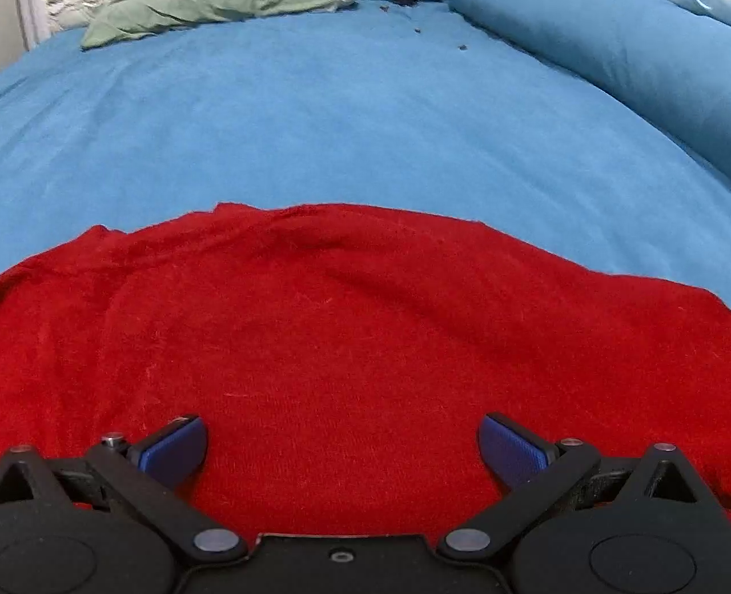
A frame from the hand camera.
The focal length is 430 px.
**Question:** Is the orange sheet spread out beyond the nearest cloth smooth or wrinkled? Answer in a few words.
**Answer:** The sheet is blue, not orange; mostly smooth.

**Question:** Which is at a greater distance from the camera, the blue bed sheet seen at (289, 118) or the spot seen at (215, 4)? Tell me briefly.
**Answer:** The more distant is the spot seen at (215, 4).

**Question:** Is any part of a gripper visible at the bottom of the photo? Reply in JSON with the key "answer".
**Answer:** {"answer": "yes"}

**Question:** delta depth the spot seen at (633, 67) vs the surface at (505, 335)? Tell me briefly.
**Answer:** Estimated 0.198 m.

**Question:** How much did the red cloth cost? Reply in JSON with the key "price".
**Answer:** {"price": "can't tell from the photo"}

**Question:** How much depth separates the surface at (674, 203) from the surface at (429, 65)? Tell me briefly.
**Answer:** 0.208 m.

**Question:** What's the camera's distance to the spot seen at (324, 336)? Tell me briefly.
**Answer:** 0.160 m or so.

